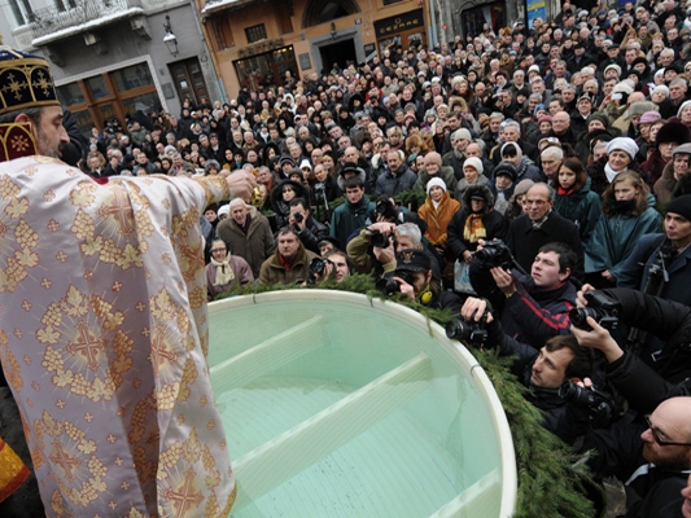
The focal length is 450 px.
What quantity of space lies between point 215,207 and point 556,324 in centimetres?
469

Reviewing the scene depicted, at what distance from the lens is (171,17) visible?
18067 mm

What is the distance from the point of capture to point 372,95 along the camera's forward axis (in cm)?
1060

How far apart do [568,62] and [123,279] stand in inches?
416

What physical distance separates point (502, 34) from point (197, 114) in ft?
29.4

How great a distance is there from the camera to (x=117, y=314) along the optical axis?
1.37 meters

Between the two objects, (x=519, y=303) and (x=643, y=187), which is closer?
(x=519, y=303)

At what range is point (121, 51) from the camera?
18.7m

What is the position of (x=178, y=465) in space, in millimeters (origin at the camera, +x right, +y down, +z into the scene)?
(-474, 587, 1302)

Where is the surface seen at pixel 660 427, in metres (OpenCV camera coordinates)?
(1.10, 0.59, 1.54)

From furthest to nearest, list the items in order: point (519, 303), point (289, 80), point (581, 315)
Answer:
1. point (289, 80)
2. point (519, 303)
3. point (581, 315)

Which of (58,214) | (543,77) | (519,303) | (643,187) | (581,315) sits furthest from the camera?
(543,77)

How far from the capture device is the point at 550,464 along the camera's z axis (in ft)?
4.31

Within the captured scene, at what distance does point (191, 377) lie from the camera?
1346 millimetres

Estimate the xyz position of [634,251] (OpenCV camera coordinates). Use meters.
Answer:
(1.93, -0.05, 2.96)

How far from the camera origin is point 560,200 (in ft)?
12.4

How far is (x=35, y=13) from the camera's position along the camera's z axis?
715 inches

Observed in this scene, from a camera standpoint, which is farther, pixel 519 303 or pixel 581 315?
pixel 519 303

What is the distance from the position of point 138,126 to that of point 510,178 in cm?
1236

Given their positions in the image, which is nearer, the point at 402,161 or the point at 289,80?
the point at 402,161

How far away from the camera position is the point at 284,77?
18.8m

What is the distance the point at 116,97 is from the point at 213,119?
9466 mm

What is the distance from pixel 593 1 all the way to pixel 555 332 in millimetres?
18598
